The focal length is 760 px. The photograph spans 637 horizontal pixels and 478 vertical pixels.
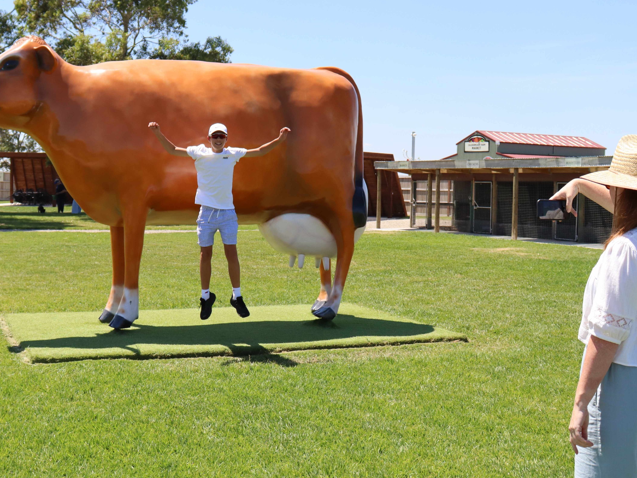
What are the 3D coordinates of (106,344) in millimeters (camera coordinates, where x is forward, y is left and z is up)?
(6789, 1916, -952)

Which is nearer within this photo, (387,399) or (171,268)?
(387,399)

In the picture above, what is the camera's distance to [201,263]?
696 cm

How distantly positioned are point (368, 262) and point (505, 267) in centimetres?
264

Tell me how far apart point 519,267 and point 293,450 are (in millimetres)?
10916

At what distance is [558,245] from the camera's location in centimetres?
1947

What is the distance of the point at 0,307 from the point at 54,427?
4.84 meters

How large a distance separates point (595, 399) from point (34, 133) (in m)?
6.15

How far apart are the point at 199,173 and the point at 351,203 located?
75.6 inches

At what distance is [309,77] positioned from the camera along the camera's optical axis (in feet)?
26.3

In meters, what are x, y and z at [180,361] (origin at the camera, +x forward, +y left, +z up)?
(6.36, 1.17, -1.04)

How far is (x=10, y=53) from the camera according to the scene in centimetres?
712

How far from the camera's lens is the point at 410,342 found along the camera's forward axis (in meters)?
7.39

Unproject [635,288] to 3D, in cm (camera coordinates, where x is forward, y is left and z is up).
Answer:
(244, -101, -16)

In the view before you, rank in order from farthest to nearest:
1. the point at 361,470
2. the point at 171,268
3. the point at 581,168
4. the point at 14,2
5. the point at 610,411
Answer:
the point at 14,2, the point at 581,168, the point at 171,268, the point at 361,470, the point at 610,411

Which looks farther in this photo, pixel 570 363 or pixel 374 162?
pixel 374 162

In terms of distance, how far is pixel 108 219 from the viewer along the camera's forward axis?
24.3 ft

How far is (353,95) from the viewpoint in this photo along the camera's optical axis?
8.22 meters

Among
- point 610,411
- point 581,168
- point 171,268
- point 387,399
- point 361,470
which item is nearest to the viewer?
point 610,411

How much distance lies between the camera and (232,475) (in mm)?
3991

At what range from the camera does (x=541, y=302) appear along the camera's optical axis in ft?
33.3

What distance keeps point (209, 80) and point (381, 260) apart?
8.59m

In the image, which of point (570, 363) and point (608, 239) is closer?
point (608, 239)
